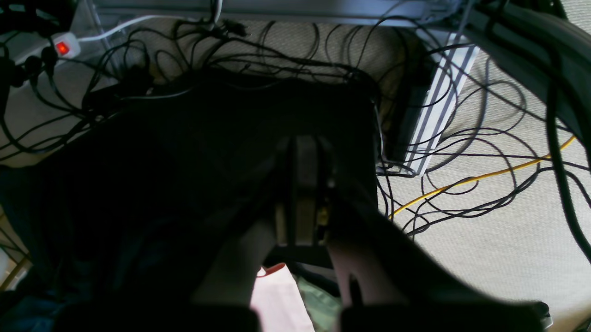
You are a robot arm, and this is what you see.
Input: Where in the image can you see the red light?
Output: 62,47
